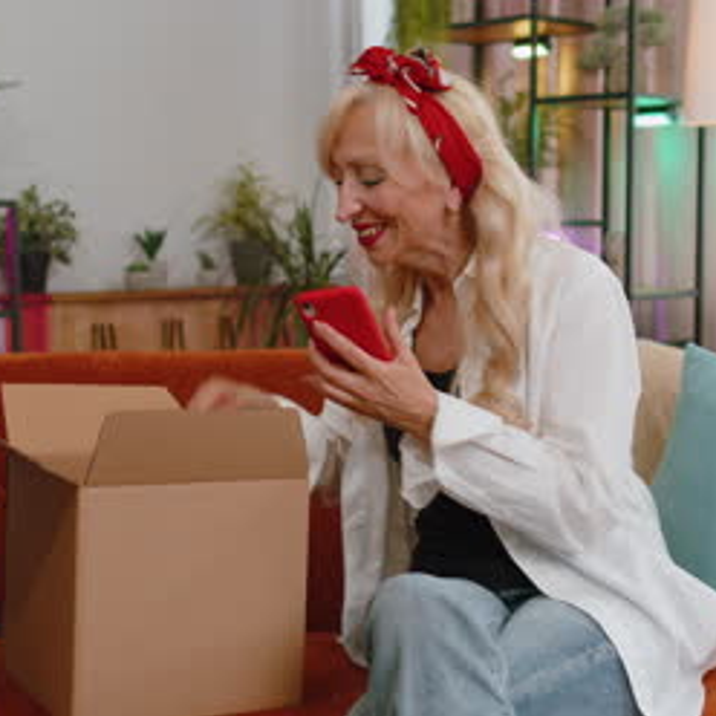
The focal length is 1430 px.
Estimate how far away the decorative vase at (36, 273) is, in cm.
457.8
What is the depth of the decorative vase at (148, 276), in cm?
495.3
